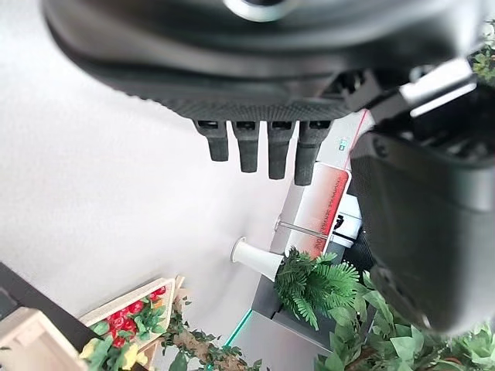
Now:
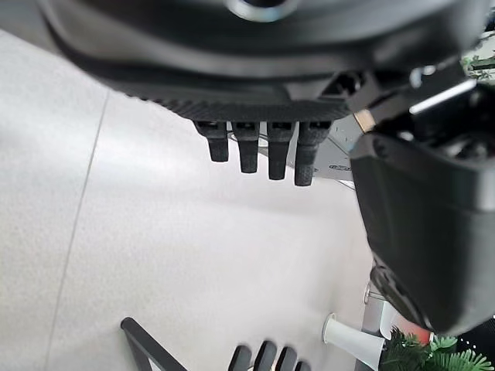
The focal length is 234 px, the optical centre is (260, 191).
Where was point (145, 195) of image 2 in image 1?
out of view
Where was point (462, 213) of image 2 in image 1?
on the gripper
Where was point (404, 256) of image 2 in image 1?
on the gripper
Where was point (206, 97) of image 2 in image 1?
on the gripper
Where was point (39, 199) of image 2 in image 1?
out of view
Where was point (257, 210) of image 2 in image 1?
[159, 119]
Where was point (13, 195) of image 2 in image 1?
out of view
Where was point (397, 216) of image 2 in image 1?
on the gripper
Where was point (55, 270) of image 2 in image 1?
out of view
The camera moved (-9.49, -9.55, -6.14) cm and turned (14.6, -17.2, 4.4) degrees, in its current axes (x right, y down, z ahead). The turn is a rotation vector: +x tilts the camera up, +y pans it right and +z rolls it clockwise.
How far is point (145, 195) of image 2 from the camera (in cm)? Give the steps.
Match in image 1: out of view, so can't triangulate
Depth by eye ≈ 65.3 cm
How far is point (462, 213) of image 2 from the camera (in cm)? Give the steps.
Match in image 1: it moves with the camera, so can't triangulate
Depth by eye ≈ 5.3 cm
